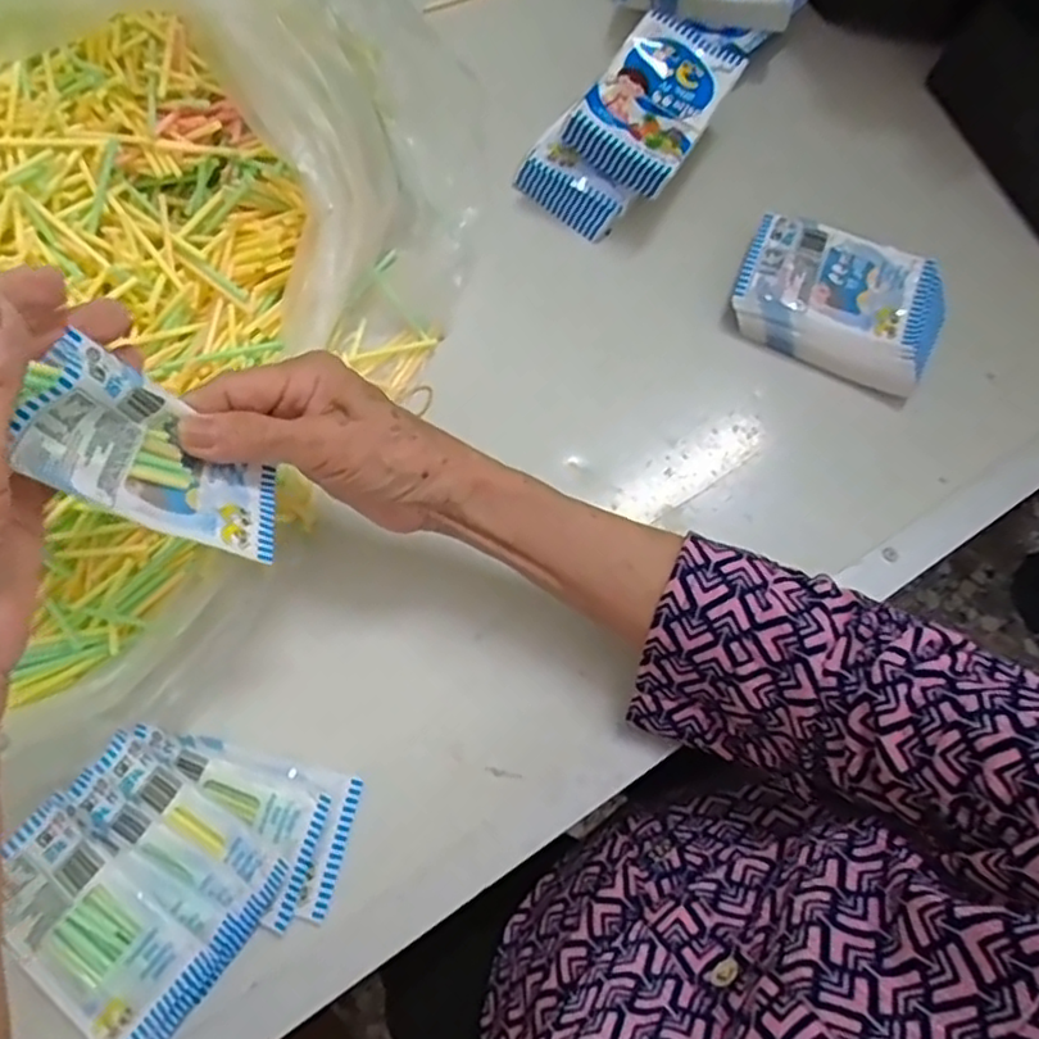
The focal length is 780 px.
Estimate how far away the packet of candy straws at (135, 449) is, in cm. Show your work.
Edges: (20, 390), (276, 505)
Real size ≈ 10.8 cm
Size in pixels = √((276 - 20)² + (505 - 390)²) = 281 px
Depth = focal length × real size / size in pixels = 780 × 10.8 / 281 = 30.0 cm
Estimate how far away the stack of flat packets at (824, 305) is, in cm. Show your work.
Edges: (739, 268), (938, 338)
Real size ≈ 12.7 cm
Size in pixels = √((938 - 739)² + (338 - 268)²) = 211 px
Depth = focal length × real size / size in pixels = 780 × 12.7 / 211 = 46.9 cm
